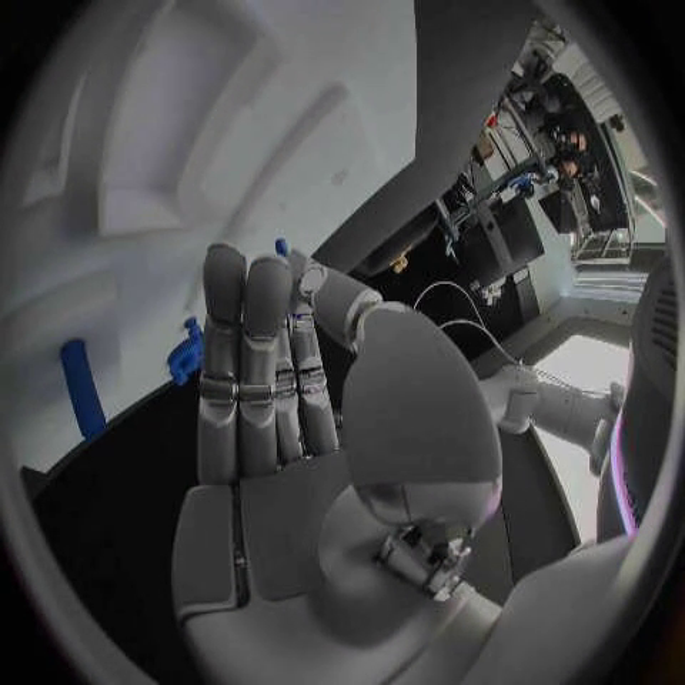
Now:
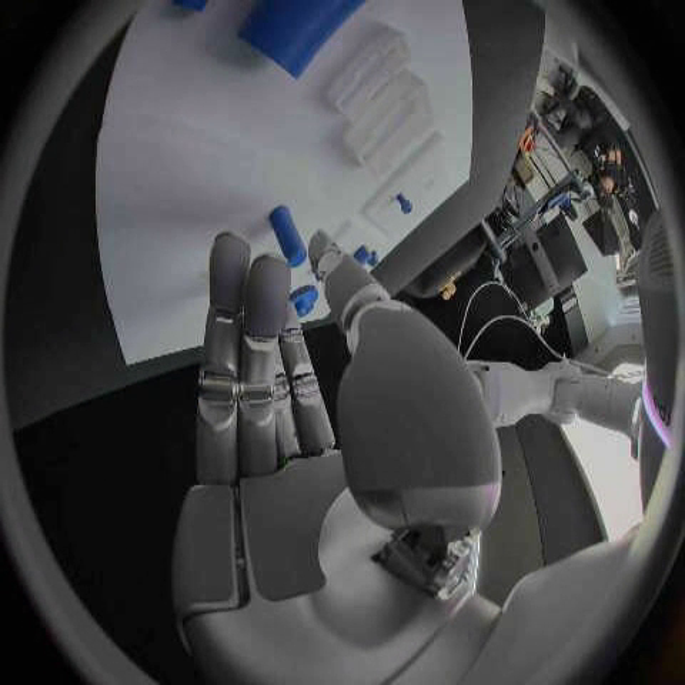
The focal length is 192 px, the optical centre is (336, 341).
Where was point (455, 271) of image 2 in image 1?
[407, 245]
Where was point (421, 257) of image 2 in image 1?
[359, 248]
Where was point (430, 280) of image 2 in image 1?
[379, 256]
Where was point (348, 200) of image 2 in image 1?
[185, 248]
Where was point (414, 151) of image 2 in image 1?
[291, 131]
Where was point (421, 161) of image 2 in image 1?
[312, 145]
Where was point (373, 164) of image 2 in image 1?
[197, 185]
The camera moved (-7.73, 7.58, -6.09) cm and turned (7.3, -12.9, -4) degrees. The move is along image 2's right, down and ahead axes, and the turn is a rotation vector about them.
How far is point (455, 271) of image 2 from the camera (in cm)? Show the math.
In image 1: (407, 245)
Lens distortion: too large to triangulate
Depth ≈ 124.7 cm
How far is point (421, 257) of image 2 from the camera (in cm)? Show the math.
In image 1: (359, 248)
Lens distortion: too large to triangulate
Depth ≈ 49.8 cm
